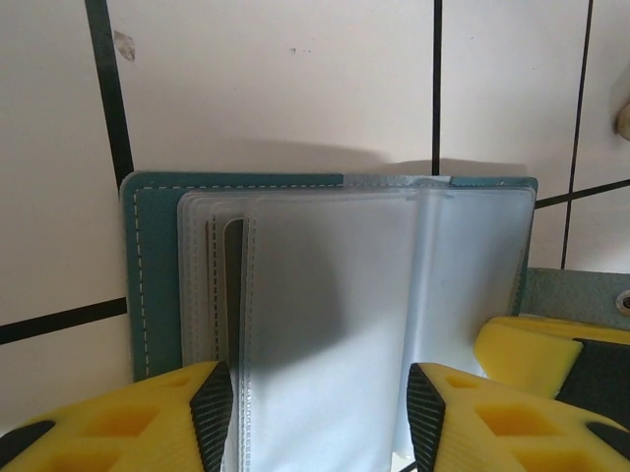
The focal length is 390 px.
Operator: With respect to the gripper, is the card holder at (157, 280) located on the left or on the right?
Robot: left
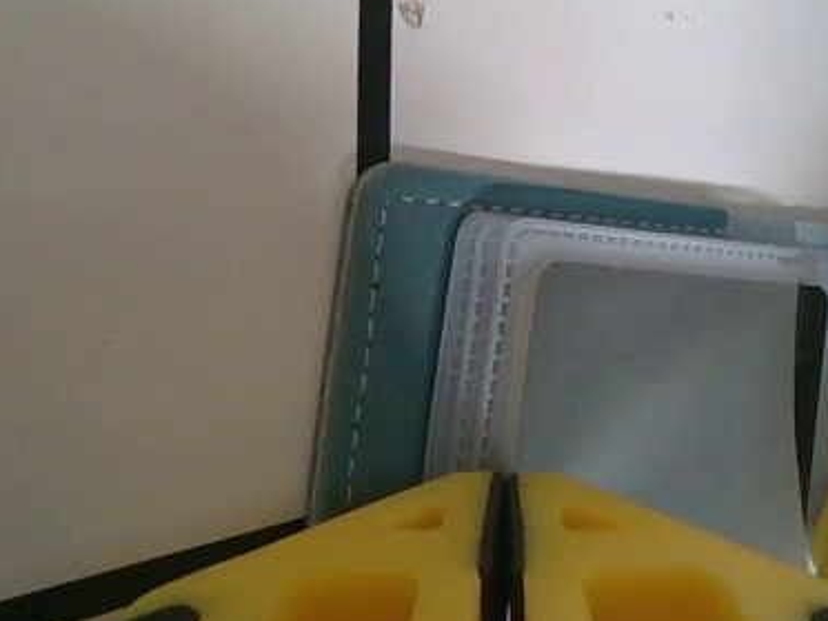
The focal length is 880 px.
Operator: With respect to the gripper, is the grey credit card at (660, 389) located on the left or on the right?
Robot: right
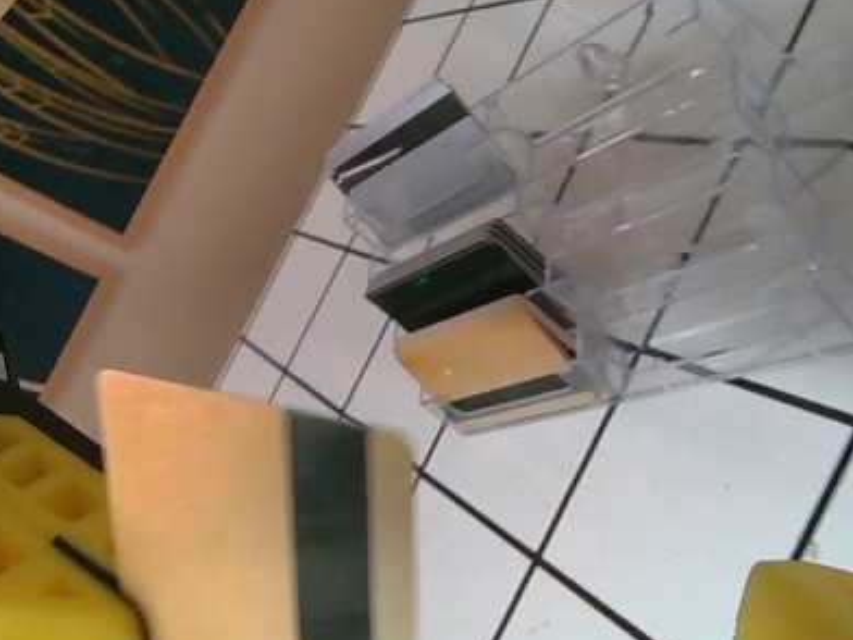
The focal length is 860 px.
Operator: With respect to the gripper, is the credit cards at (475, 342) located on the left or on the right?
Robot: right
